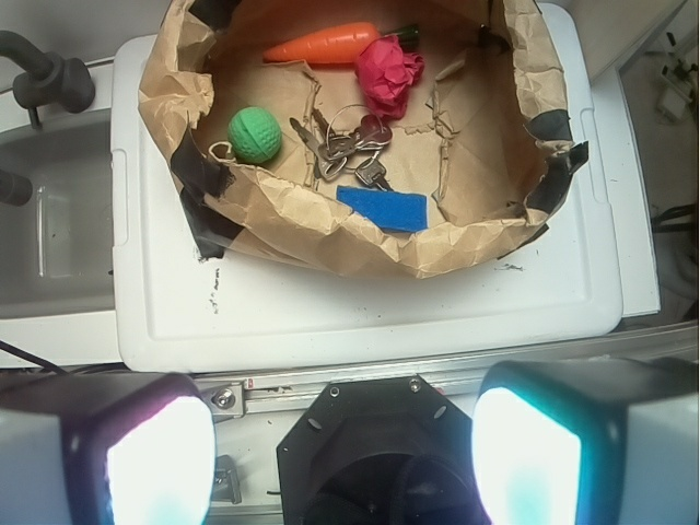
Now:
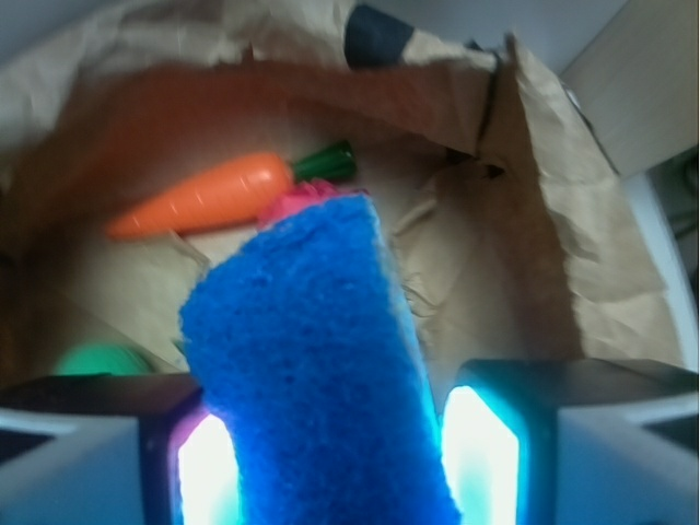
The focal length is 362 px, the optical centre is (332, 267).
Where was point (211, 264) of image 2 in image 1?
[322, 87]
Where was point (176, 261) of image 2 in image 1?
[302, 82]
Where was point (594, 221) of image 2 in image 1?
[522, 33]
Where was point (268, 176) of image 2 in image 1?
[367, 35]
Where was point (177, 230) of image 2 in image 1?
[308, 61]
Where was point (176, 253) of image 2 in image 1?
[303, 76]
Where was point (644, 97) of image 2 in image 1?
[606, 20]
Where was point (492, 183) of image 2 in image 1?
[501, 59]
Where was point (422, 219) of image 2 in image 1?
[455, 77]
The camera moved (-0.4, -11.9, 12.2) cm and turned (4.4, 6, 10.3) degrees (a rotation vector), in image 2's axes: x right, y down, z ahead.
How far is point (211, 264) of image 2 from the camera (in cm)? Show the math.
In image 1: (322, 87)
Lens distortion: small
Corrected for the turn = (322, 87) rotated by (-4.4, -6, -10.3) degrees = (256, 126)
Disparity in y = 126 - 264 = -138 px
Pixels from centre = 126 - 267 = -141 px
Depth = (focal length * move down - pixels from centre * move ahead) / disparity = (362 * (-11.9) - (-141) * 12.2) / (-138) = (-4307.8 - (-1720.2)) / (-138) = -2587.6 / (-138) = 18.8 cm
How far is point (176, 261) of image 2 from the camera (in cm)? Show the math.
In image 1: (302, 82)
Lens distortion: small
Corrected for the turn = (302, 82) rotated by (-4.4, -6, -10.3) degrees = (235, 124)
Disparity in y = 124 - 261 = -137 px
Pixels from centre = 124 - 267 = -143 px
Depth = (focal length * move down - pixels from centre * move ahead) / disparity = (362 * (-11.9) - (-143) * 12.2) / (-137) = (-4307.8 - (-1744.6)) / (-137) = -2563.2 / (-137) = 18.7 cm
